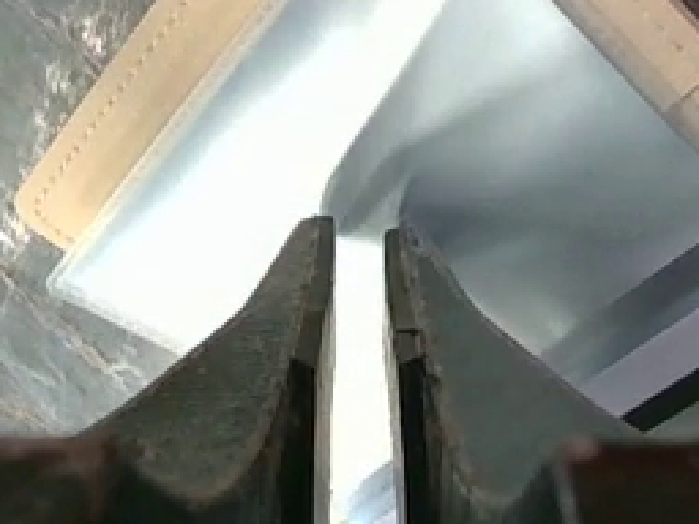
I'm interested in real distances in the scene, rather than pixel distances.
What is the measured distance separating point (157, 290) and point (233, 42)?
2.08 inches

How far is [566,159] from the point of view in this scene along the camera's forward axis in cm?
13.6

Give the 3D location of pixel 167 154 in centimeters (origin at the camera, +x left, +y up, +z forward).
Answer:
(2.9, 1.8, 17.2)

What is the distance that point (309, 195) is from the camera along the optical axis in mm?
161

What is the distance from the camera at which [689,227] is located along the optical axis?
0.131 metres

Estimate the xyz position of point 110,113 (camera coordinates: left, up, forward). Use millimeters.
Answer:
(39, 25, 176)

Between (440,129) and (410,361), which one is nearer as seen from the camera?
(410,361)

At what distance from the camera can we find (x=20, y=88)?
19.0 cm

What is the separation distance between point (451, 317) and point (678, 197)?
40mm

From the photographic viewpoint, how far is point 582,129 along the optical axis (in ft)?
0.437

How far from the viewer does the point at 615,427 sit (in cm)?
8.2

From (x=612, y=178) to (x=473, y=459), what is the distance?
0.231 feet

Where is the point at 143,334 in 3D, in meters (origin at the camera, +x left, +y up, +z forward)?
(0.037, -0.013, 0.199)

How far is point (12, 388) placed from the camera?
0.230 meters

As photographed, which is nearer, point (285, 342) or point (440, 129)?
point (285, 342)

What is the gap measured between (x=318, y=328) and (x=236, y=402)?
0.067 ft

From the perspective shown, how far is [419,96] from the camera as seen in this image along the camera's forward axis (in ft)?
0.472

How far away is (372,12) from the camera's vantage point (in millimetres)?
142

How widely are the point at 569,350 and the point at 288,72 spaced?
55 millimetres

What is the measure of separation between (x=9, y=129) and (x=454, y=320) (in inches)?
4.70

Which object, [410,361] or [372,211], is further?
[372,211]
